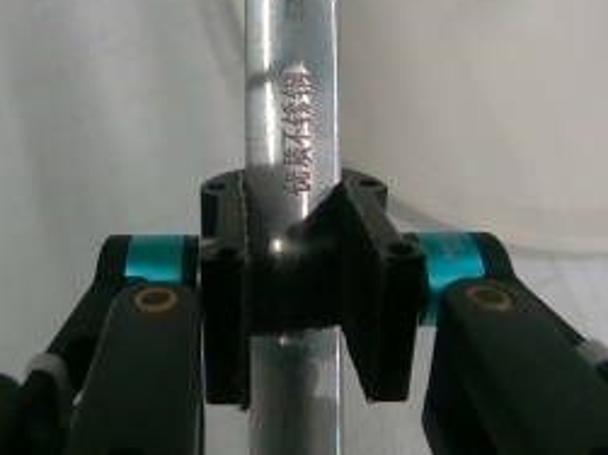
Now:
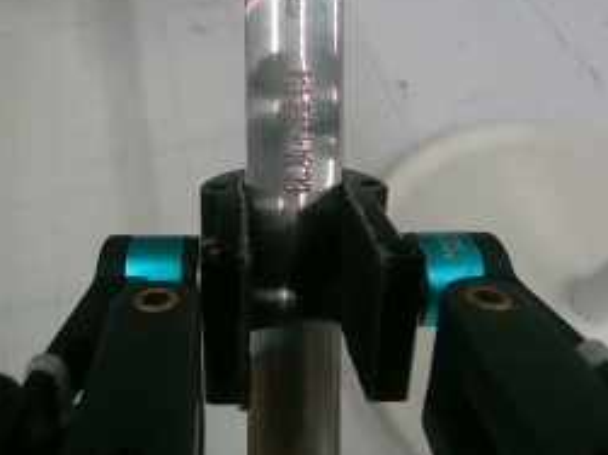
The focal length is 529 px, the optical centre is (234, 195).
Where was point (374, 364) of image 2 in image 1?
on the gripper
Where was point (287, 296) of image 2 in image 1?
moved
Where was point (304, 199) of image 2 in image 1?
moved
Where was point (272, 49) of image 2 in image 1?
moved
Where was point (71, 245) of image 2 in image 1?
out of view
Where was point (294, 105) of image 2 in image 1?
moved
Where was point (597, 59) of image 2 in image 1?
out of view
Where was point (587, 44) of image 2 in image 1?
out of view
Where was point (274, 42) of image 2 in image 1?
moved
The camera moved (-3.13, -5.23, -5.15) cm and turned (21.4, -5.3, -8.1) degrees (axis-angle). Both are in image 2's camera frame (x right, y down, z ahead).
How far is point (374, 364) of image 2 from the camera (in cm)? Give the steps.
In image 1: it moves with the camera, so can't triangulate
Estimated depth ≈ 7.9 cm
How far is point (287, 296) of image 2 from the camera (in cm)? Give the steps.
In image 1: it moved, so can't triangulate
Estimated depth ≈ 9.8 cm
